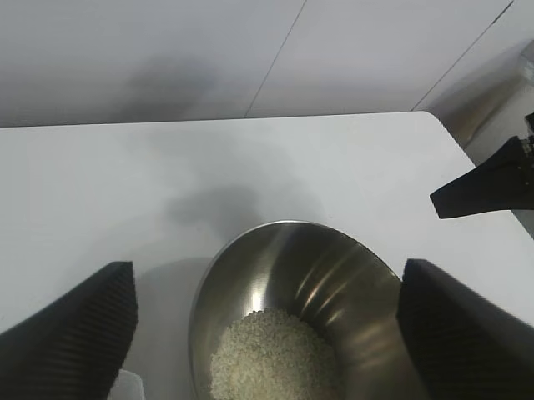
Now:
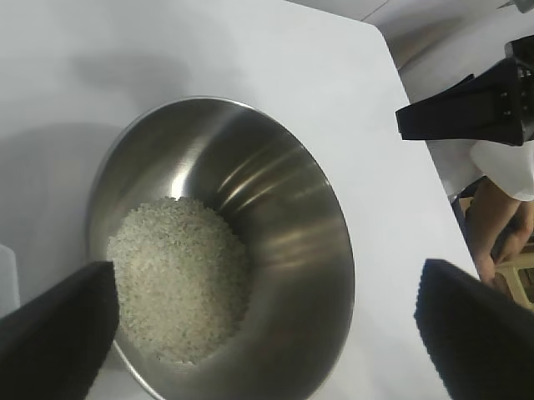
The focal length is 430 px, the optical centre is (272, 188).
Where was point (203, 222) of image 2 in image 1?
[289, 329]
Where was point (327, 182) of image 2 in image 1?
[393, 274]
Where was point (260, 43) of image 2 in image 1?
[317, 157]
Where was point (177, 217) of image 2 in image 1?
[265, 328]
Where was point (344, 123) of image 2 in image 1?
[413, 208]
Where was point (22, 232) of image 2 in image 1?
[142, 361]
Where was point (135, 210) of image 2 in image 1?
[230, 327]
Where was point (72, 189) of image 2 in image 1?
[176, 318]
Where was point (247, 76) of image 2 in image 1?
[310, 188]
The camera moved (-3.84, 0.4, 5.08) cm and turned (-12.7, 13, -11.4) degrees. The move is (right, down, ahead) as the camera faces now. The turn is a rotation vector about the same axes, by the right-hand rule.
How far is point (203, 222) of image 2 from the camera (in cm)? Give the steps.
Same point in image 1: (289, 329)
Lens distortion: small
Corrected for the turn = (289, 329) rotated by (12.7, -13, 11.4) degrees = (174, 222)
Shift in x = 174 - 203 = -29 px
Pixels from centre = 174 - 272 = -98 px
Depth = (focal length · move right - pixels from centre · move ahead) / shift = (430 · (-3.84) - (-98) · 5.08) / (-29) = (-1651.2 - (-497.84)) / (-29) = -1153.36 / (-29) = 39.8 cm
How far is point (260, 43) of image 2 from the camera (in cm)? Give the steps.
Same point in image 1: (317, 157)
Lens distortion: small
Corrected for the turn = (317, 157) rotated by (12.7, -13, 11.4) degrees = (234, 58)
Shift in x = 234 - 260 = -26 px
Pixels from centre = 234 - 272 = -38 px
Depth = (focal length · move right - pixels from centre · move ahead) / shift = (430 · (-3.84) - (-38) · 5.08) / (-26) = (-1651.2 - (-193.04)) / (-26) = -1458.16 / (-26) = 56.1 cm
